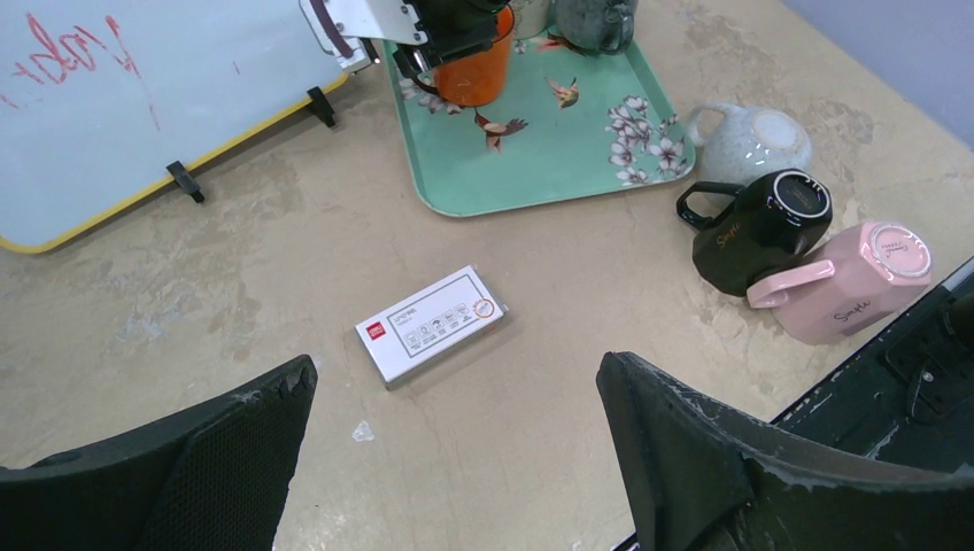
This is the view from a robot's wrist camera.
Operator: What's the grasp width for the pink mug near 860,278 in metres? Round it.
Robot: approx. 0.08 meters
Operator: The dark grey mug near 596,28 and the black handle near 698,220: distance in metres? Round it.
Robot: approx. 0.25 meters
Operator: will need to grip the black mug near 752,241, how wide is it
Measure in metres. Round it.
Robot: approx. 0.12 meters
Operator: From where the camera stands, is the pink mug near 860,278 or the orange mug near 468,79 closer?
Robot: the pink mug
